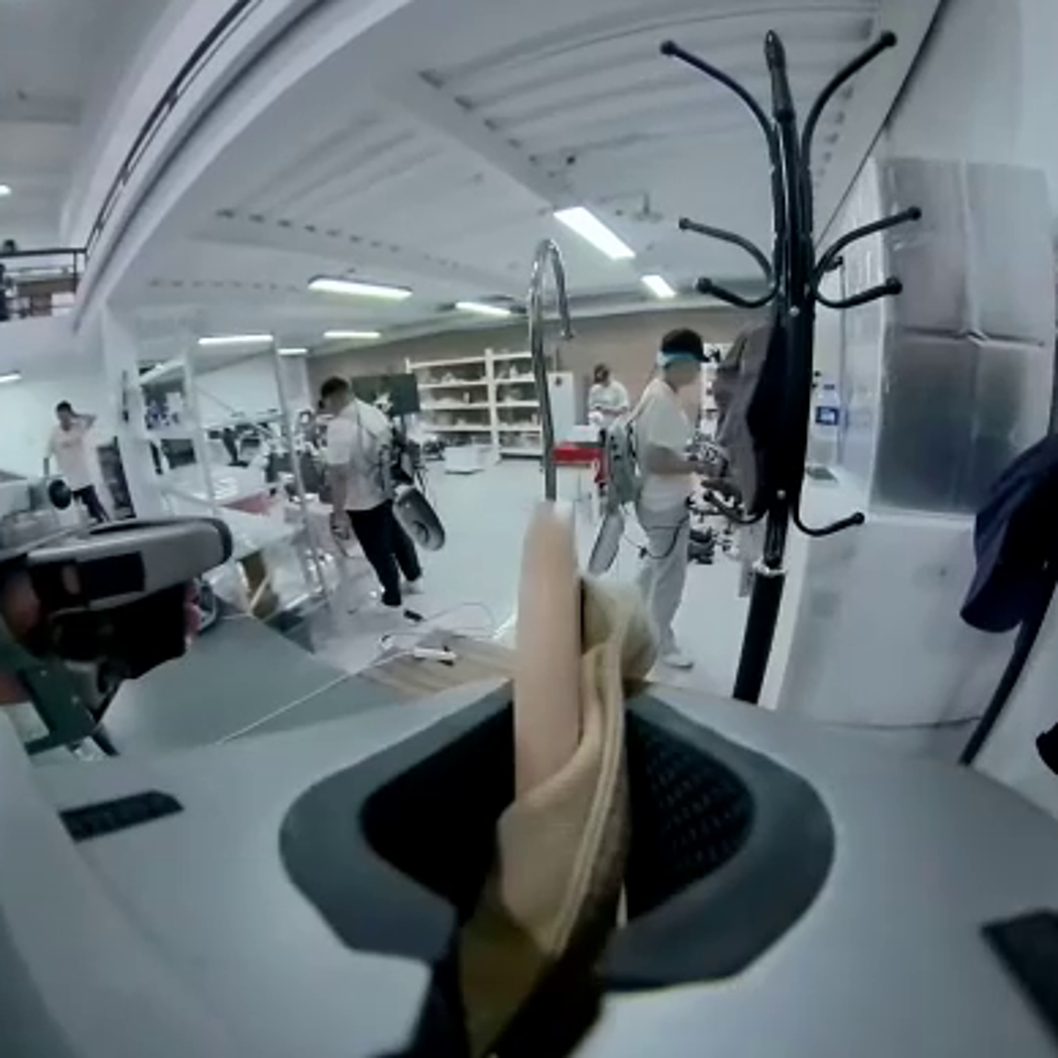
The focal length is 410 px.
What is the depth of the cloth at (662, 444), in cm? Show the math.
Actual size ~ 58.6 cm
Opposite edges: (662, 380), (662, 508)
Size in pixels = 508 - 380 = 128 px
Depth = focal length * actual size / size in pixels = 410 * 58.6 / 128 = 187.7 cm
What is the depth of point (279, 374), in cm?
225.2
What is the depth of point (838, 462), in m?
0.999
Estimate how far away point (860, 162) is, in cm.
165.7
